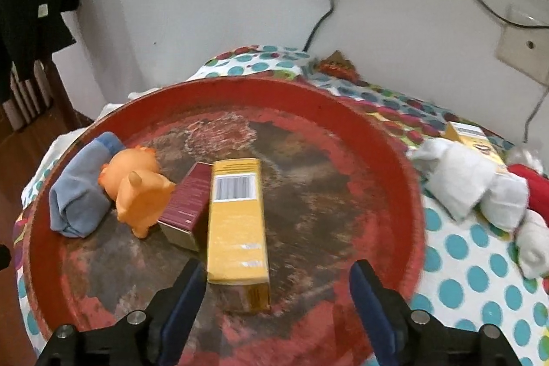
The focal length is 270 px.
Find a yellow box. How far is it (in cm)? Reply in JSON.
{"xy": [238, 259], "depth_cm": 12.8}
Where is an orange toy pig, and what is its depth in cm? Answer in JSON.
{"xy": [144, 193], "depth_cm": 17.1}
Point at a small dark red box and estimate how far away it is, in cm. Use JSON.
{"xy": [182, 222], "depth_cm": 16.8}
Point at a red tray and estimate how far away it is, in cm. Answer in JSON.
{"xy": [341, 195], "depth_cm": 22.4}
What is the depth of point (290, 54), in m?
0.38
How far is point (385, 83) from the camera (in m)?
0.37
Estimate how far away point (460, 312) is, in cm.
14.9
